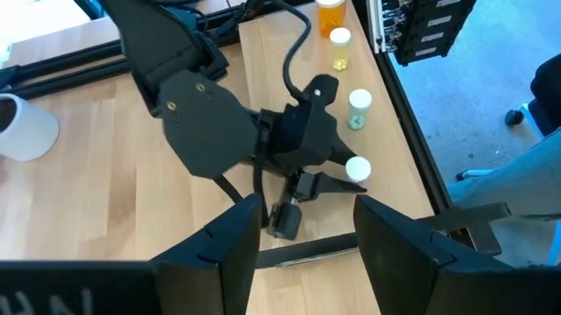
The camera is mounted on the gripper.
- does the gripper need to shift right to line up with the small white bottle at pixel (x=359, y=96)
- yep
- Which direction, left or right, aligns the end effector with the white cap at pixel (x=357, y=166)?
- right
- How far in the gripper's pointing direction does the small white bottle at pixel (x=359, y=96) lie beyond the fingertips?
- about 24.5 centimeters
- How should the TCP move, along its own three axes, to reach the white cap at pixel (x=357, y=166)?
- 6.9 centimeters to the right / 5.5 centimeters down / 18.9 centimeters forward
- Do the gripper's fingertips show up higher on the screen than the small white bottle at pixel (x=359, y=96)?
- nope
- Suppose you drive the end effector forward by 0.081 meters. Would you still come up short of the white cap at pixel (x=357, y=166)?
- yep
